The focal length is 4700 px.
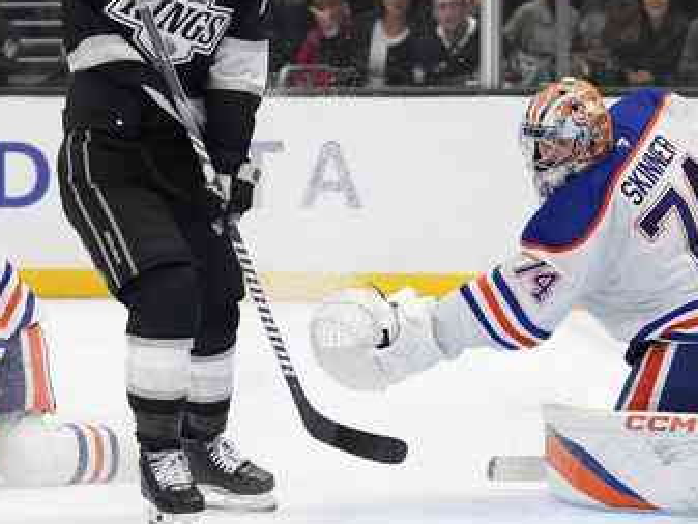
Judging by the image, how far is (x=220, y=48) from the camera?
25.8 feet

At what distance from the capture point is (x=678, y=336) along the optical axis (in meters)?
7.71

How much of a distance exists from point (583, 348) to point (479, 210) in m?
2.45

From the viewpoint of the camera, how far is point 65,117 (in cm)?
787

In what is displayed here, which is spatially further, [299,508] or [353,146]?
[353,146]

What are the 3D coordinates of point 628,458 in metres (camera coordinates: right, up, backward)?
(0.45, -0.32, -7.56)

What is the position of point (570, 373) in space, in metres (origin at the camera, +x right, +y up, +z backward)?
(0.55, -0.28, -11.69)

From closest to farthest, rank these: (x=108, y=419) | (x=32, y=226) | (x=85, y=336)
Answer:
(x=108, y=419), (x=85, y=336), (x=32, y=226)

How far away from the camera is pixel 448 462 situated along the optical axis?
890 centimetres

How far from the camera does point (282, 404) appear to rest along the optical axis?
10.6m

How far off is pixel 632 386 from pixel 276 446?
64.0 inches

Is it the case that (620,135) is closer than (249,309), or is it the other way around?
(620,135)

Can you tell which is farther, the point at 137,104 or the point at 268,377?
the point at 268,377

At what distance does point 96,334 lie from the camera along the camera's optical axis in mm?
13396

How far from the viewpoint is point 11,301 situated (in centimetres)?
821

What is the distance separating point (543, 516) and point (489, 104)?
7572 millimetres

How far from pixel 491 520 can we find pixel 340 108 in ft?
25.7

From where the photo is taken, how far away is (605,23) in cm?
1552

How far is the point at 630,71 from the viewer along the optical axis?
608 inches

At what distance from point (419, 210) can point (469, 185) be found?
187 millimetres

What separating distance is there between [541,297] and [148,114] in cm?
77

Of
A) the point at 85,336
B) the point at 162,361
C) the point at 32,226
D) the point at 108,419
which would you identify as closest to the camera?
the point at 162,361

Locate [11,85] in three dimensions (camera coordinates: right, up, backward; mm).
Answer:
(-1147, 598, -15975)
